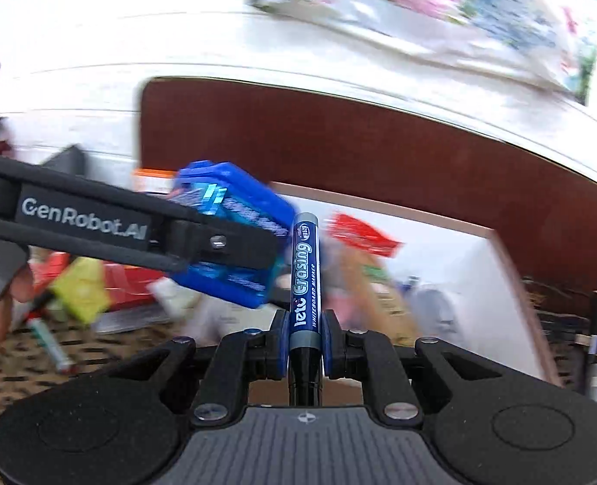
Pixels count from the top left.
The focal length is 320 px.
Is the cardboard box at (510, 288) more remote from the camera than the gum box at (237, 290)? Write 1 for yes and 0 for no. 1
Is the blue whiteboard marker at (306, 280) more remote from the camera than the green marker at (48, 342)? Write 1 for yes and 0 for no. 0
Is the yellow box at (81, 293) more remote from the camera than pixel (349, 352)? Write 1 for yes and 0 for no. 1
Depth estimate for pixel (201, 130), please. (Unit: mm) 412 mm.
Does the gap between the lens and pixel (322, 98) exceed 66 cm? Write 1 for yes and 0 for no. 0
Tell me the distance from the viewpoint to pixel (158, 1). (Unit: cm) 33.5 cm.
